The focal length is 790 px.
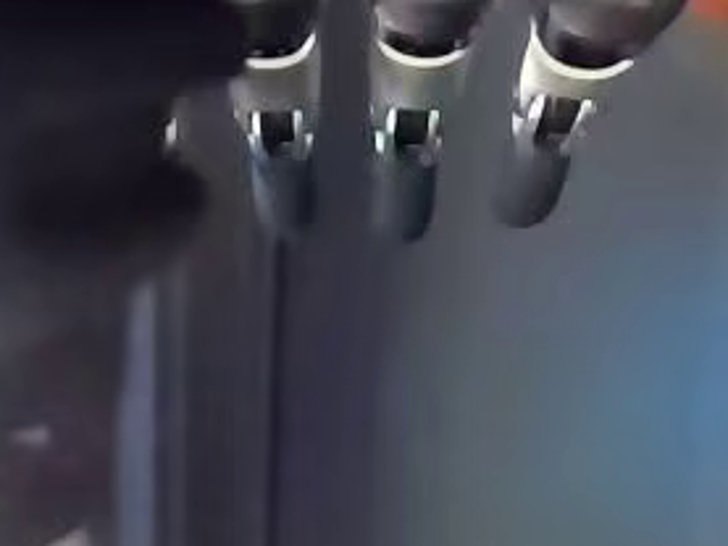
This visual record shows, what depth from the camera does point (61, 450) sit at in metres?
0.062

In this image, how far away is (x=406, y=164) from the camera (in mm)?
165

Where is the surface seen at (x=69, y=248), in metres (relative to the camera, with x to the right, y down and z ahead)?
(-0.021, -0.002, 0.055)

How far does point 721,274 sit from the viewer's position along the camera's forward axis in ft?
1.051

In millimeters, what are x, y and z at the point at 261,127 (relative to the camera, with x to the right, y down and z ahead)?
(-19, -27, 151)

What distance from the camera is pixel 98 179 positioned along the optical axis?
0.056 m

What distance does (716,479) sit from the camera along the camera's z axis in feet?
1.047

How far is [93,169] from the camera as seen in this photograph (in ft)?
0.180

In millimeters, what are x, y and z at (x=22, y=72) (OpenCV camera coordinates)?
(-20, -12, 48)

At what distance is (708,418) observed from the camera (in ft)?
1.053

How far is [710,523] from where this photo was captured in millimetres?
320

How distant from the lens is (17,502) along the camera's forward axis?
6.0cm
